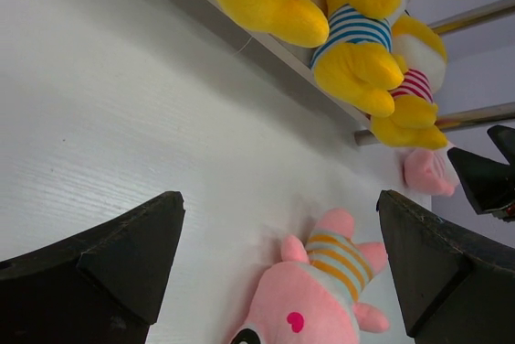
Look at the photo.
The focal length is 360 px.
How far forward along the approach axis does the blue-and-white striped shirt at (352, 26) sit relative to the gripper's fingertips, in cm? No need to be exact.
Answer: Around 22 cm to go.
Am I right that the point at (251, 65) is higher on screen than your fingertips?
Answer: Yes.
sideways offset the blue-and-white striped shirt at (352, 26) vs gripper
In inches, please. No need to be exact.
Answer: 2 in right, approximately.
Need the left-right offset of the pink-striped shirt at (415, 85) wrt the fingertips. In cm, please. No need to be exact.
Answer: Probably 15 cm right.
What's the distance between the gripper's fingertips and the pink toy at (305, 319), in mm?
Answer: 188 mm from the fingertips.
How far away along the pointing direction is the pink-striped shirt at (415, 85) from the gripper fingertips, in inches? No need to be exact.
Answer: Approx. 10 in.
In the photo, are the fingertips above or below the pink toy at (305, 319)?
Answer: In the photo, the fingertips are above the pink toy at (305, 319).
